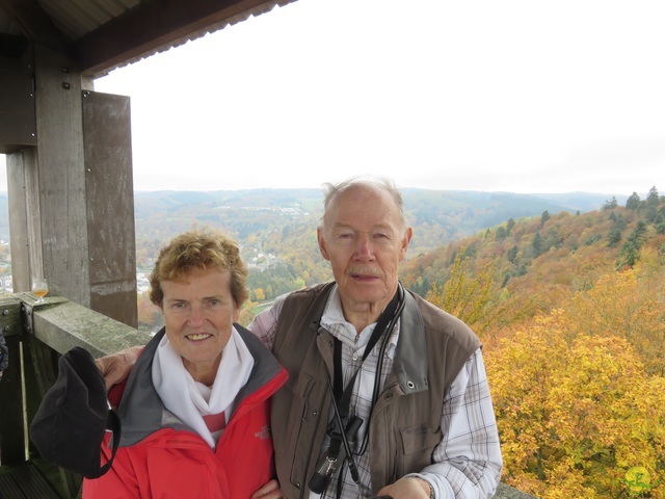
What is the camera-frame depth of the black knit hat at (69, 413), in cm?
101.8
